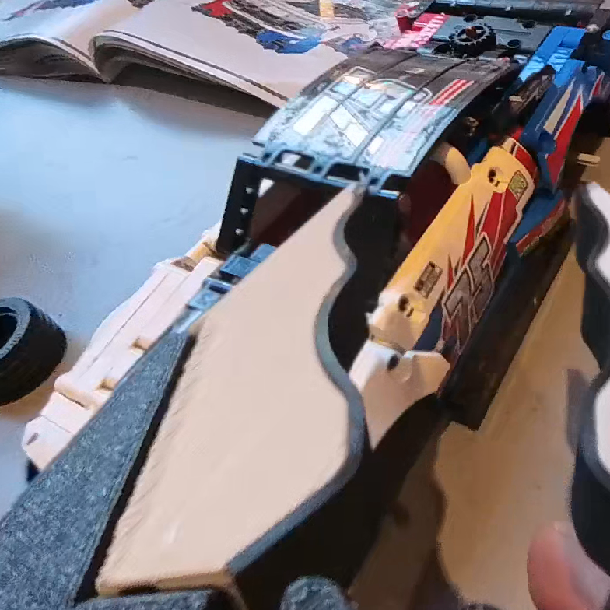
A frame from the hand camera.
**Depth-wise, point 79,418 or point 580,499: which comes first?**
point 580,499

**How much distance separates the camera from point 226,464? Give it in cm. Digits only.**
7.9

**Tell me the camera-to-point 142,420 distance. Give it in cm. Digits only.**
8.8

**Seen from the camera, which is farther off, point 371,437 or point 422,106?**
point 422,106

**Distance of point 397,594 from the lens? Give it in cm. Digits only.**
19.8

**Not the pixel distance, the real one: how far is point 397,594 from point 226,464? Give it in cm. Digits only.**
14.3

